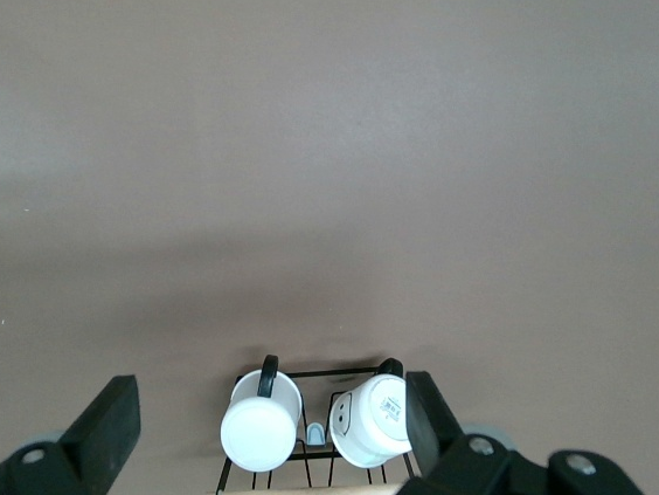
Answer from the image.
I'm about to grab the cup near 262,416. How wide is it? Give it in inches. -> The width across the cup near 262,416 works out to 3.2 inches.
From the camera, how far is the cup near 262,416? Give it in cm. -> The cup near 262,416 has a depth from the camera of 50.7 centimeters.
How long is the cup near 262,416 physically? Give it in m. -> Lengthwise, the cup near 262,416 comes in at around 0.116 meters.
